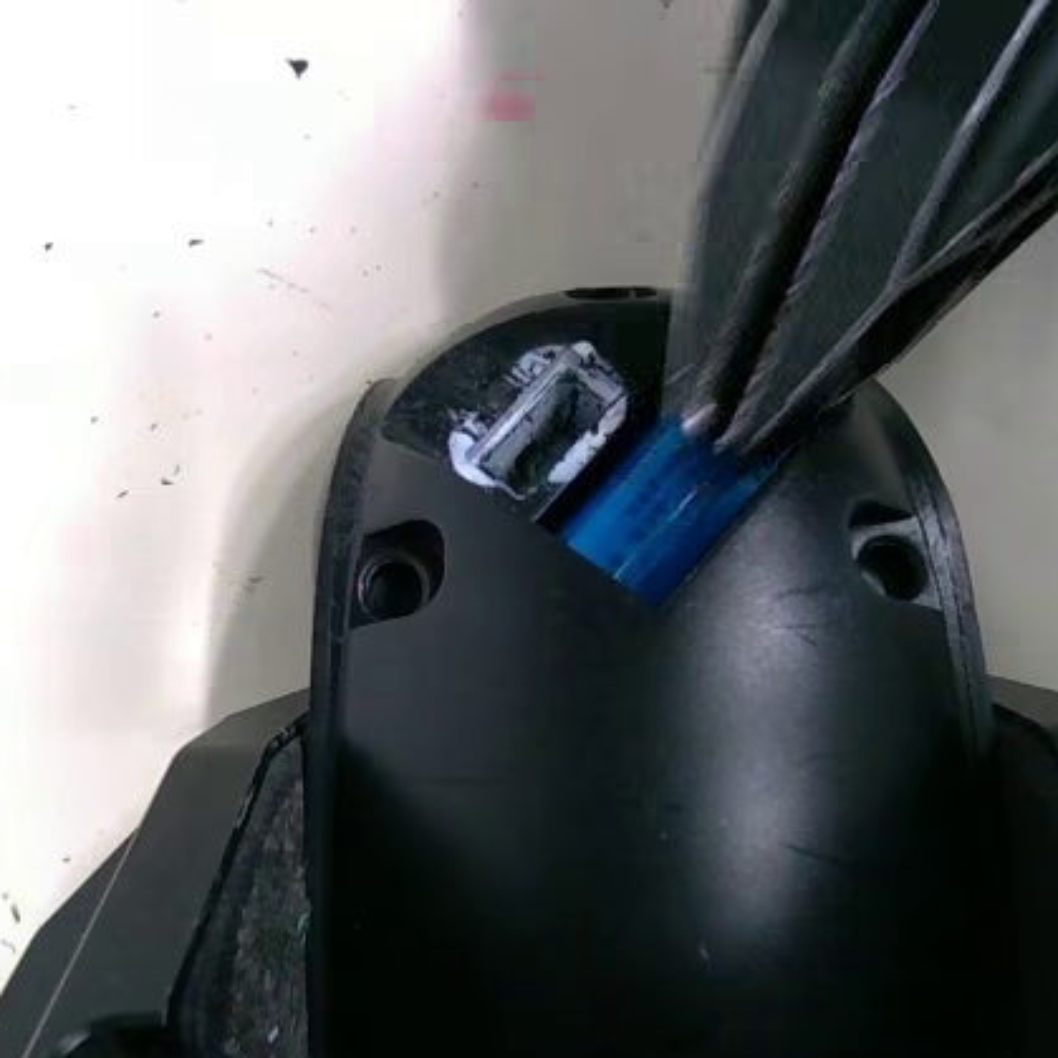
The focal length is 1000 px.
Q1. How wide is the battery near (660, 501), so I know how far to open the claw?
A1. Somewhere near 1.4 cm.

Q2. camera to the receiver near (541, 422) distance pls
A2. Depth: 8.6 cm.

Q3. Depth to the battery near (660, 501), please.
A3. Estimated at 8.2 cm.

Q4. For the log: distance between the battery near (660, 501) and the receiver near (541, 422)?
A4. About 1.3 cm, straight-line.

